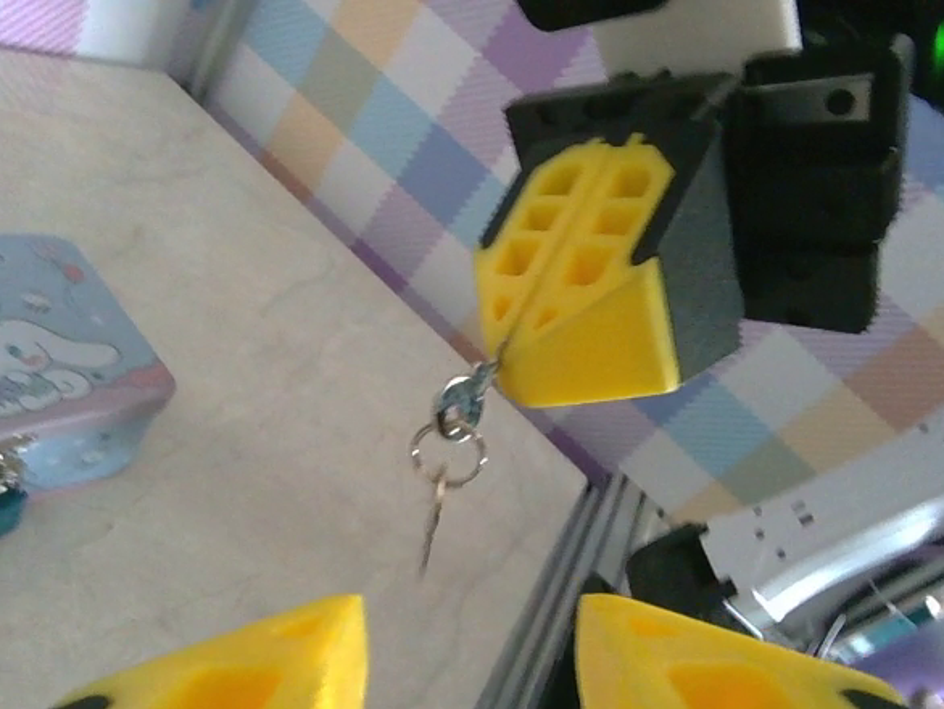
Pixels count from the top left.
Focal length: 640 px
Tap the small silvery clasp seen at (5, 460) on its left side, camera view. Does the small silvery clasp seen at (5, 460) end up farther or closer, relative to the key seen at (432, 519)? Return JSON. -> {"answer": "closer"}
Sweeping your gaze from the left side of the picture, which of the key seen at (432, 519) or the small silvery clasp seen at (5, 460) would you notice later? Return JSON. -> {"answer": "the key"}
